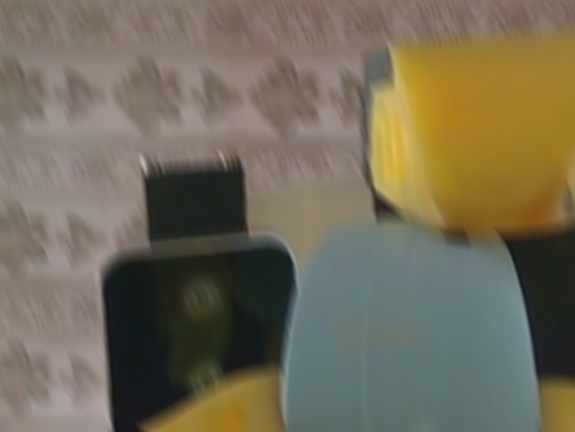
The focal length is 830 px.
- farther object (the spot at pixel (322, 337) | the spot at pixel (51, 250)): The spot at pixel (51, 250).
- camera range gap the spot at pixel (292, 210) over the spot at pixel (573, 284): 2.8 centimeters.
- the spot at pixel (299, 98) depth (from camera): 79.2 centimeters.
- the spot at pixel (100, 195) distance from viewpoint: 84.8 centimeters.
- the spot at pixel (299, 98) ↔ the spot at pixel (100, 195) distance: 22.1 centimeters.
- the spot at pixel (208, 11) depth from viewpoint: 79.5 centimeters.
